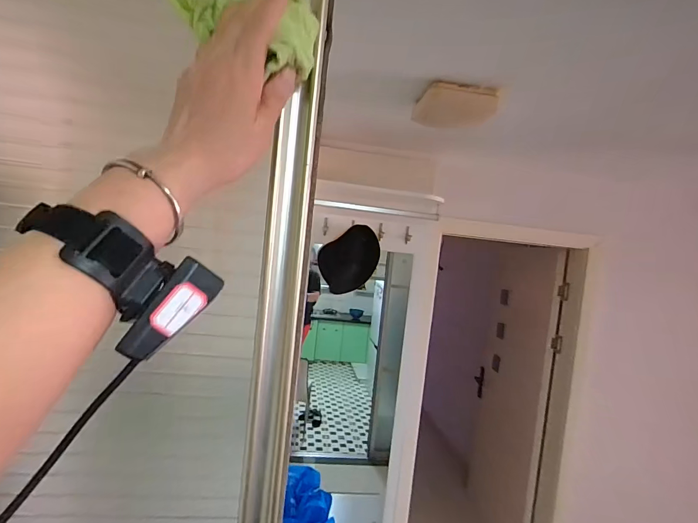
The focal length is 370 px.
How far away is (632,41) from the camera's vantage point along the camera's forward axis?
675 millimetres

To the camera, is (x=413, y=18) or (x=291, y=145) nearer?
(x=291, y=145)

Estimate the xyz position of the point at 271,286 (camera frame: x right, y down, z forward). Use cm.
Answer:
(-6.5, 2.1, 31.3)

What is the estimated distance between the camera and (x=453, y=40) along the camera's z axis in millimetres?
1125

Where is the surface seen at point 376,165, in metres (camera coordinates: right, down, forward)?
(0.109, -0.385, 1.482)

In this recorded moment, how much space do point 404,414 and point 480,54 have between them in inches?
60.50

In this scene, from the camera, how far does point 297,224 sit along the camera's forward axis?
0.312 meters

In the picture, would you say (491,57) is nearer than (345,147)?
Yes

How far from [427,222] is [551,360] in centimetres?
118.5

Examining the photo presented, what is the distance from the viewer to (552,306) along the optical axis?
2096 millimetres

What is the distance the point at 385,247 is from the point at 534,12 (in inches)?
40.99

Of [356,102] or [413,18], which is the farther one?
[356,102]

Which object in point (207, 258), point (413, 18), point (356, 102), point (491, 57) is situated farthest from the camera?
point (356, 102)

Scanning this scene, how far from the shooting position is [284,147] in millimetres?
307

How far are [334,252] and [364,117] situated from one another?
1.843 ft

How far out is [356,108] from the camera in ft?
4.572

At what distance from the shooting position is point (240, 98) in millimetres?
250

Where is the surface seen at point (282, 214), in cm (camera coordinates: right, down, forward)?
(-5.6, -3.9, 31.0)

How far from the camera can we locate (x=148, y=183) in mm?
222

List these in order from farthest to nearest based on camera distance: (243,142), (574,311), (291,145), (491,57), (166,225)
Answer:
(574,311) → (491,57) → (291,145) → (243,142) → (166,225)

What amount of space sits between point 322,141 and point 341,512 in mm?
2041

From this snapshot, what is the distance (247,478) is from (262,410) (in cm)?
6.1

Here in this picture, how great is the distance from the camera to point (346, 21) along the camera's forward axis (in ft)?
4.281
